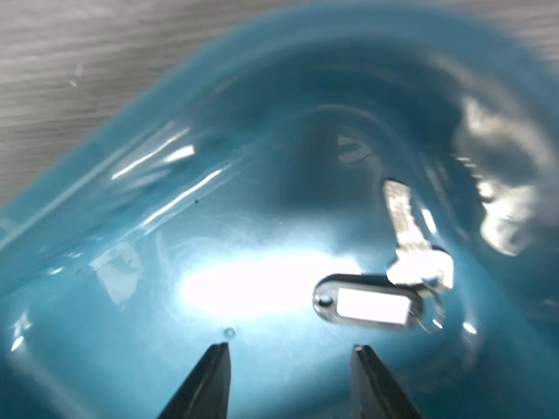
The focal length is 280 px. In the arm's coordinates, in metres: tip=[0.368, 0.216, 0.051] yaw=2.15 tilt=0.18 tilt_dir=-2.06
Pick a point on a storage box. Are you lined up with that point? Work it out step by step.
Storage box: pixel (81, 247)
Going straight down, the gripper lands at: (307, 291)
Gap right in the image ~ -0.104 m
Gap up in the image ~ 0.017 m
Image right, in the arm's axes = (cos(yaw), sin(yaw)) = (cos(2.15), sin(2.15)) = (-0.547, 0.837)
Image up, in the arm's axes = (-sin(yaw), cos(yaw)) = (-0.837, -0.547)
Move = gap right * image right + gap up * image up = -0.104 * (-0.547, 0.837) + 0.017 * (-0.837, -0.547) = (0.043, -0.096) m
Goal = tip + move = (0.368, 0.216) + (0.043, -0.096) = (0.411, 0.120) m
Distance to move = sqrt(0.043**2 + (-0.096)**2) = 0.105 m
Lined up (within 0.02 m)? 0.105 >= 0.02, so no
